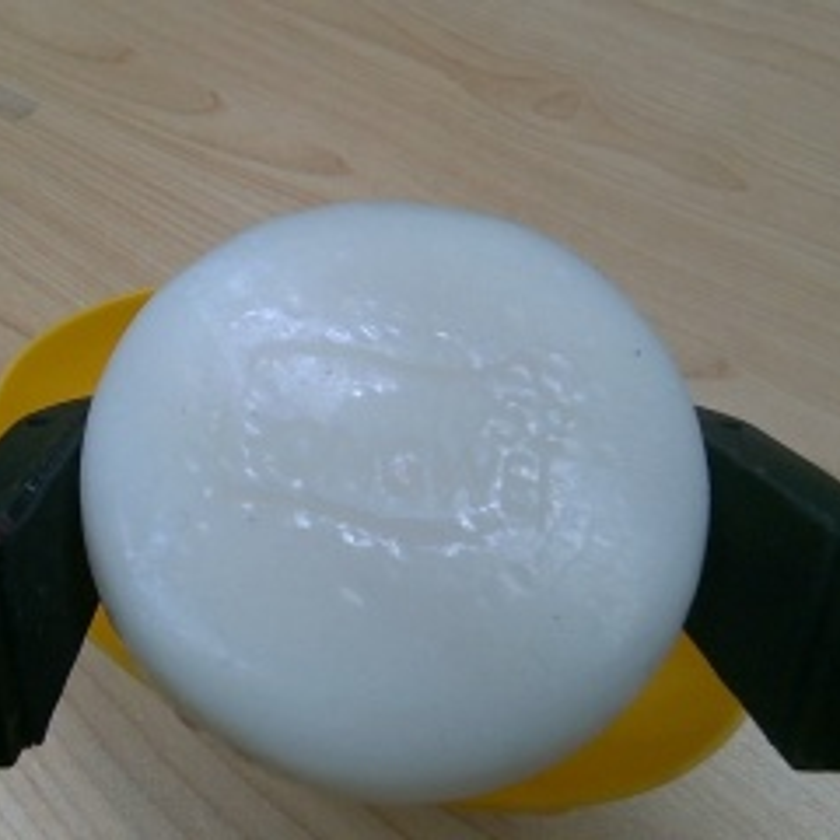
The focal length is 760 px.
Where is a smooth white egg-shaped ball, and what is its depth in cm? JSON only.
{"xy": [397, 474], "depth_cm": 7.1}
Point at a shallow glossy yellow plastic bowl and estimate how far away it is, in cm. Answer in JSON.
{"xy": [680, 719], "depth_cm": 10.3}
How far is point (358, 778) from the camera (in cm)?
6.6
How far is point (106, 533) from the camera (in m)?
0.07
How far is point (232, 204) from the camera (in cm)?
22.0
